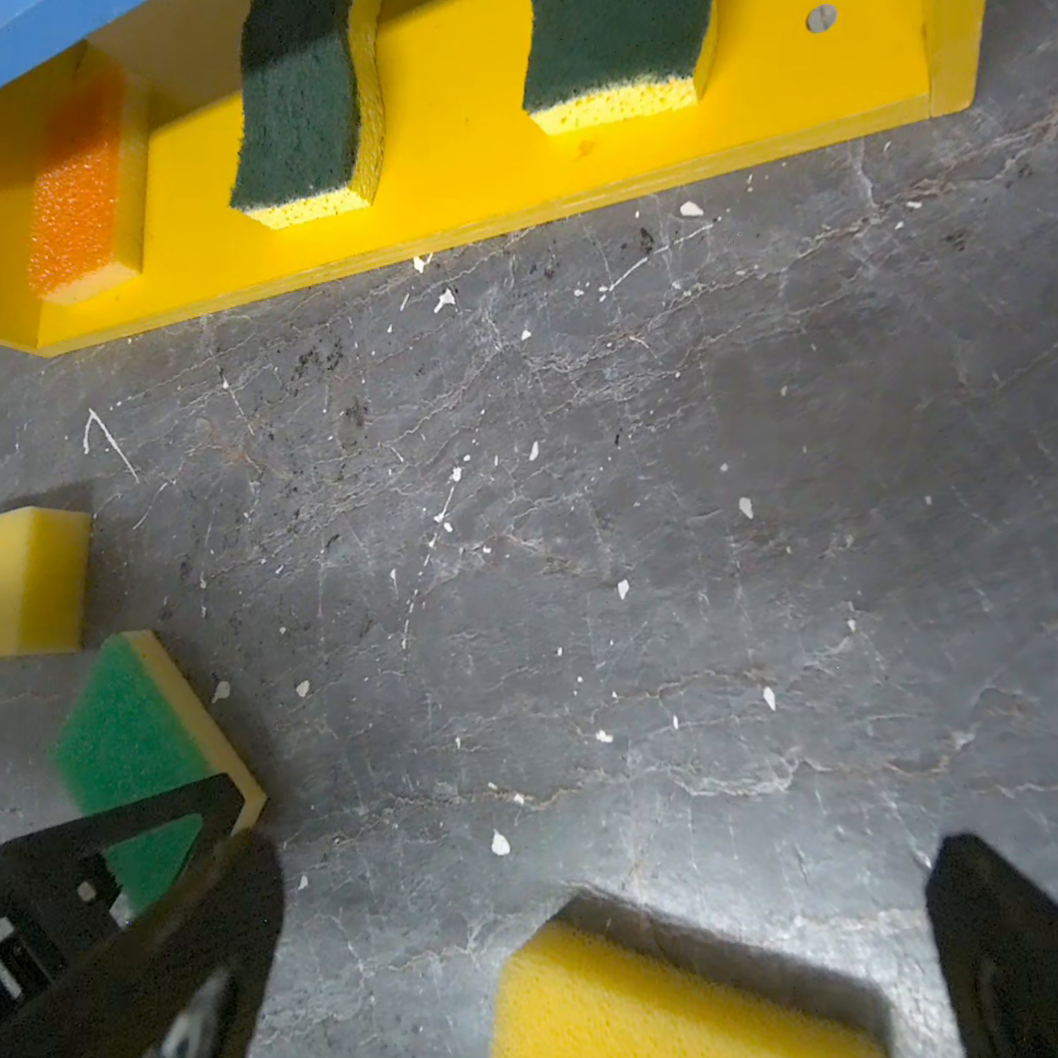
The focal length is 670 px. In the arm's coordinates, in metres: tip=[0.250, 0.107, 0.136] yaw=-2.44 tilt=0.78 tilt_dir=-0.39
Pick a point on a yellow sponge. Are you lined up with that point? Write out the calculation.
Yellow sponge: pixel (678, 1010)
Going straight down, the gripper lands at: (774, 734)
Gap right in the image ≈ -0.028 m
Gap up in the image ≈ -0.068 m
Image right, in the arm's axes = (cos(yaw), sin(yaw)) = (cos(-2.44), sin(-2.44)) = (-0.764, -0.645)
Image up, in the arm's axes = (-sin(yaw), cos(yaw)) = (0.645, -0.764)
Move = gap right × image right + gap up × image up = -0.028 × (-0.764, -0.645) + (-0.068) × (0.645, -0.764) = (-0.022, 0.070) m
Goal = tip + move = (0.250, 0.107) + (-0.022, 0.070) = (0.228, 0.177) m
Length of the move = √((-0.022)² + 0.070²) = 0.073 m
Lined up (within 0.02 m)? 0.073 ≥ 0.02, so no
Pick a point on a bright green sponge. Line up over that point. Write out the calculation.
Bright green sponge: pixel (138, 741)
Going straight down, the gripper lands at: (774, 734)
Gap right in the image ≈ -0.282 m
Gap up in the image ≈ -0.014 m
Image right, in the arm's axes = (cos(yaw), sin(yaw)) = (cos(-2.44), sin(-2.44)) = (-0.764, -0.645)
Image up, in the arm's axes = (-sin(yaw), cos(yaw)) = (0.645, -0.764)
Move = gap right × image right + gap up × image up = -0.282 × (-0.764, -0.645) + (-0.014) × (0.645, -0.764) = (0.206, 0.193) m
Goal = tip + move = (0.250, 0.107) + (0.206, 0.193) = (0.456, 0.300) m
Length of the move = √(0.206² + 0.193²) = 0.282 m
Lined up already (within 0.02 m)? 0.282 ≥ 0.02, so no
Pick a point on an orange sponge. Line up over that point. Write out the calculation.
Orange sponge: pixel (83, 180)
Going straight down, the gripper lands at: (774, 734)
Gap right in the image ≈ -0.352 m
Gap up in the image ≈ 0.258 m
Image right, in the arm's axes = (cos(yaw), sin(yaw)) = (cos(-2.44), sin(-2.44)) = (-0.764, -0.645)
Image up, in the arm's axes = (-sin(yaw), cos(yaw)) = (0.645, -0.764)
Move = gap right × image right + gap up × image up = -0.352 × (-0.764, -0.645) + 0.258 × (0.645, -0.764) = (0.435, 0.030) m
Goal = tip + move = (0.250, 0.107) + (0.435, 0.030) = (0.685, 0.137) m
Length of the move = √(0.435² + 0.030²) = 0.436 m
Lined up already (within 0.02 m)? 0.436 ≥ 0.02, so no
